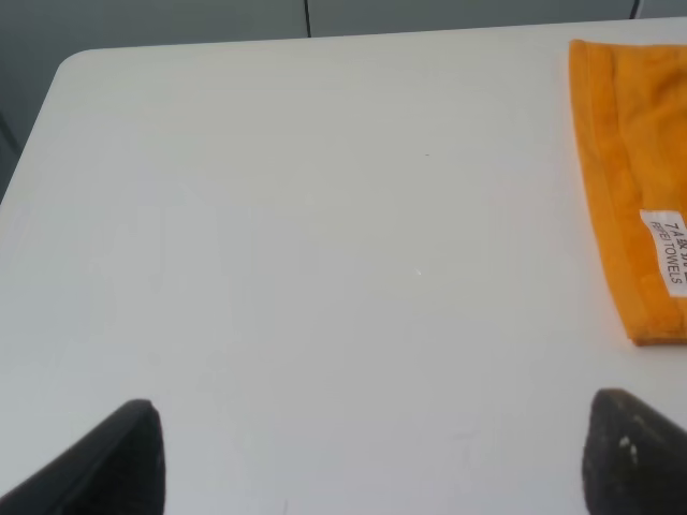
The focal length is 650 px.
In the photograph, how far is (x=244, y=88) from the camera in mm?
605

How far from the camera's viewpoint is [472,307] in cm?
44.7

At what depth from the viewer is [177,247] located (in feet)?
1.599

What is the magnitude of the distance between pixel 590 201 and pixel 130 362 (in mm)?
352

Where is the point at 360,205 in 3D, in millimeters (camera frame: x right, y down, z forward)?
(8, -45, 510)

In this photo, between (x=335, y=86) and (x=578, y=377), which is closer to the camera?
(x=578, y=377)

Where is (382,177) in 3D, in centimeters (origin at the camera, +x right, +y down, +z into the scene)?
(2.7, -6.9, 52.8)

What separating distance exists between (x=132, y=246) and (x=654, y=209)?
1.267 feet

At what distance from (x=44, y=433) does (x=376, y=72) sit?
41.3cm

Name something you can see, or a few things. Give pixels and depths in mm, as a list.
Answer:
- towel (631, 161): 516 mm

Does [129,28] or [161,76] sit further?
[129,28]

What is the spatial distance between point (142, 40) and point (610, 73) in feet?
1.729

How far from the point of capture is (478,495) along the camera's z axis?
14.50 inches

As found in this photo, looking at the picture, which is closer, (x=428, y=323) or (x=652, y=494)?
(x=652, y=494)

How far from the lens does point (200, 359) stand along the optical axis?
42.7 centimetres

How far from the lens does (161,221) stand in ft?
1.651

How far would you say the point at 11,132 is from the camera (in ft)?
2.875

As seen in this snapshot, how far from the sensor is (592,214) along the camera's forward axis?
0.490 m
